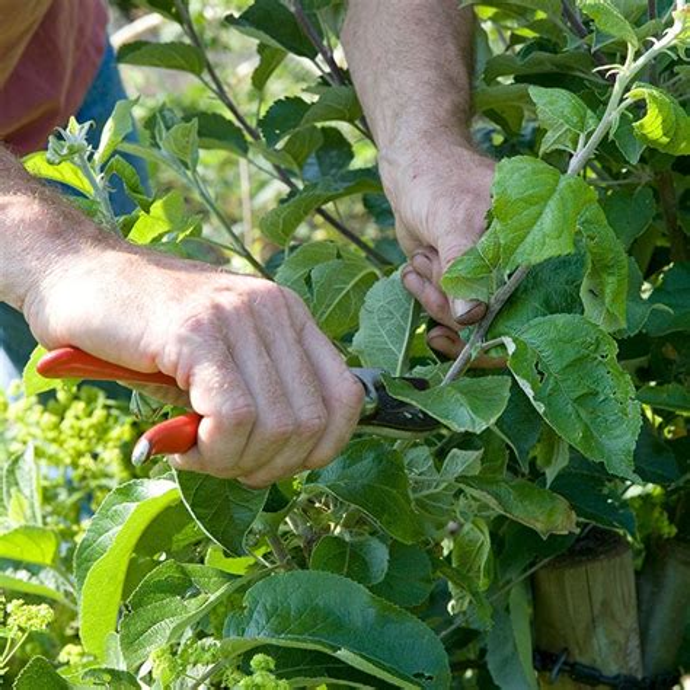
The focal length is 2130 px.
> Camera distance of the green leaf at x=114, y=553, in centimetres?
115.3 cm
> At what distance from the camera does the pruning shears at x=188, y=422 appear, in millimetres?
993 mm
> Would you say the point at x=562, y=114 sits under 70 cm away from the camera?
No
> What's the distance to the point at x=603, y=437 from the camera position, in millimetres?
1055 mm
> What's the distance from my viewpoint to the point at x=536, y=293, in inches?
44.8 in
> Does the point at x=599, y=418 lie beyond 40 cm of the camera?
Yes
